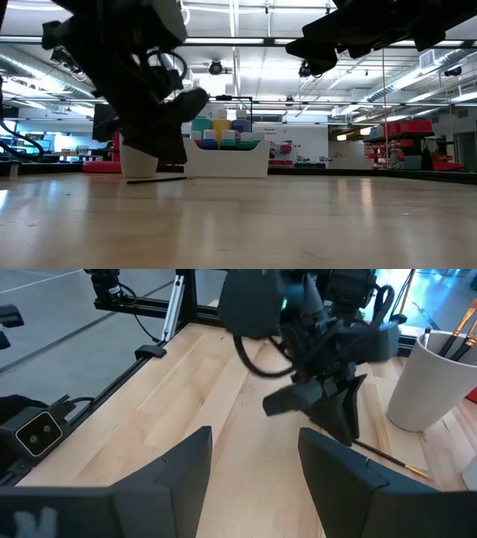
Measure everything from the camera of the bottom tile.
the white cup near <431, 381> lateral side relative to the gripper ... right
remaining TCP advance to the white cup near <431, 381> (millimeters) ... 190
